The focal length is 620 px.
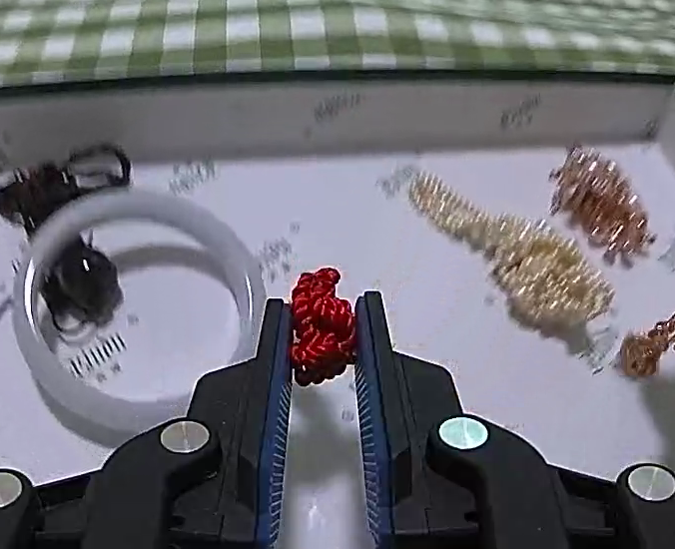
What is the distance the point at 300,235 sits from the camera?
195 millimetres

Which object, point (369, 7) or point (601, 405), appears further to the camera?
point (369, 7)

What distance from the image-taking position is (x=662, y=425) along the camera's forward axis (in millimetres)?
165

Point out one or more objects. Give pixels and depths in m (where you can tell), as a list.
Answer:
- dark trinket (56,182): 0.183 m
- pale gold chain (517,252)
- red knotted cord (323,326)
- white-lined tray (236,117): 0.198 m
- rose-gold chain (602,197)
- white bangle (141,306)

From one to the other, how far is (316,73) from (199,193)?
0.06 meters

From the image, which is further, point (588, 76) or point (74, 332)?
point (588, 76)

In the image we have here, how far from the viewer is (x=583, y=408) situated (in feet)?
0.55

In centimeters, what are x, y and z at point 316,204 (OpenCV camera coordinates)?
(-0.7, -2.3, 20.2)

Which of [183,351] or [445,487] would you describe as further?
[183,351]

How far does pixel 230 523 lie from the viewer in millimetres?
69

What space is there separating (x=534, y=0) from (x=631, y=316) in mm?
260

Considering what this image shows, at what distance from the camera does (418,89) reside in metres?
0.21

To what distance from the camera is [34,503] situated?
0.219 feet

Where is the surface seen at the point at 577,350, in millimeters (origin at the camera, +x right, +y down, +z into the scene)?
(74, 26, 179)

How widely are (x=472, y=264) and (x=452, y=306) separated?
0.02m

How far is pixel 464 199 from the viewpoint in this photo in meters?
0.21

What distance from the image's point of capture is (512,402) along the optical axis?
0.550ft
